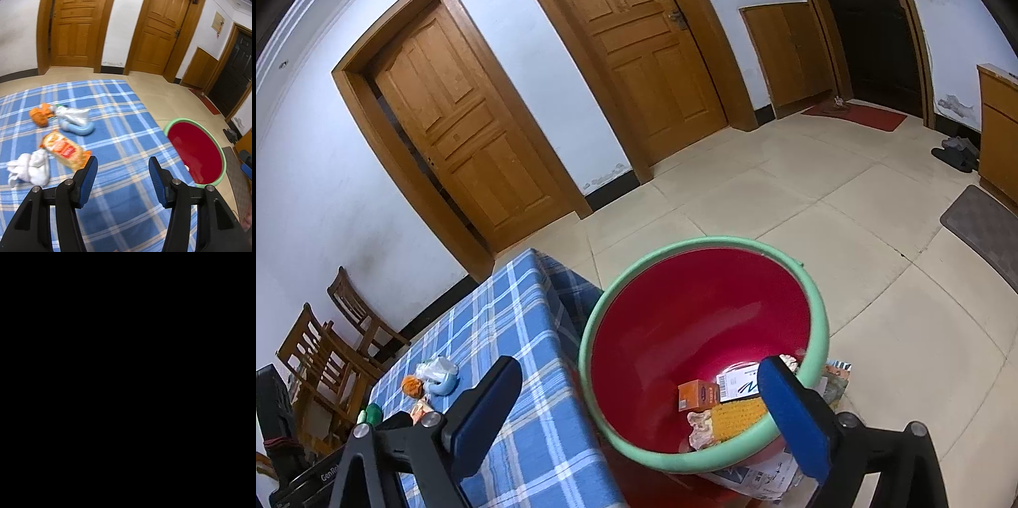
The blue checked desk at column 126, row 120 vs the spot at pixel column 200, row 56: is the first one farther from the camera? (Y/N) N
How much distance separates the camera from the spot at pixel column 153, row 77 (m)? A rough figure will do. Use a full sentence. In this image, the depth of the spot at pixel column 153, row 77 is roughly 2.0 metres.
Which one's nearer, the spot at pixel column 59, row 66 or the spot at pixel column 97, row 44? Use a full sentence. Looking at the spot at pixel column 59, row 66 and the spot at pixel column 97, row 44, the camera sits closer to the spot at pixel column 97, row 44.
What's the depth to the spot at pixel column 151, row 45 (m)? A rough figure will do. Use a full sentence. The spot at pixel column 151, row 45 lies at roughly 1.6 metres from the camera.
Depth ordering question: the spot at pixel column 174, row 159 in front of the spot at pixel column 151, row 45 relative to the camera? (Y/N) Y
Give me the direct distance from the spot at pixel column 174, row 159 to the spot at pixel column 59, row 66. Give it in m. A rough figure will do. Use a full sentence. Between the spot at pixel column 174, row 159 and the spot at pixel column 59, row 66, the distance is 2.1 metres.
